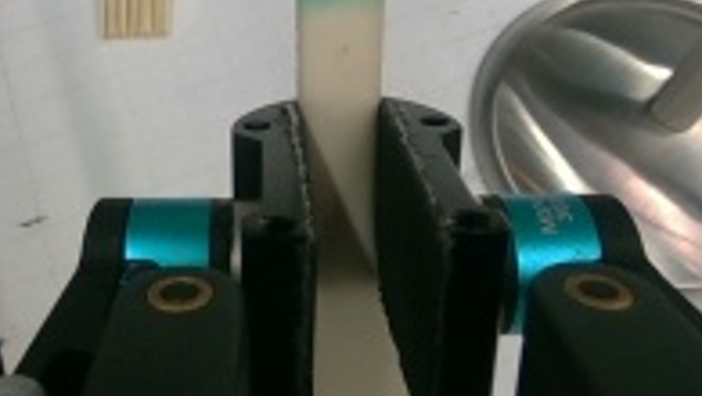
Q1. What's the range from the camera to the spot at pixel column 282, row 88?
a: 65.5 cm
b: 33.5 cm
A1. b: 33.5 cm

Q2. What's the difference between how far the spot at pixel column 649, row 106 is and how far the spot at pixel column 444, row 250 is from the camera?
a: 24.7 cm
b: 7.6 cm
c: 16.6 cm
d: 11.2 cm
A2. a: 24.7 cm

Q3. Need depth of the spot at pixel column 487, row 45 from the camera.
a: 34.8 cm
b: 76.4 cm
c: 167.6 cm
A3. a: 34.8 cm

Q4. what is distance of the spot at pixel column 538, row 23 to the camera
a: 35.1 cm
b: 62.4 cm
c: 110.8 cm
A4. a: 35.1 cm

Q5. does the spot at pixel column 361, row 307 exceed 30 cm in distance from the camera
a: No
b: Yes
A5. a: No

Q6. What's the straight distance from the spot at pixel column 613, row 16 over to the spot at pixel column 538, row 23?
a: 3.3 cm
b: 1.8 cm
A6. a: 3.3 cm

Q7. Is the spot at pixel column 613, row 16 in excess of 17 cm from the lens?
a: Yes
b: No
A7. a: Yes

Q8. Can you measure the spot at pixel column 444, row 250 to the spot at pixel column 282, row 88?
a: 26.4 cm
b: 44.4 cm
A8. a: 26.4 cm

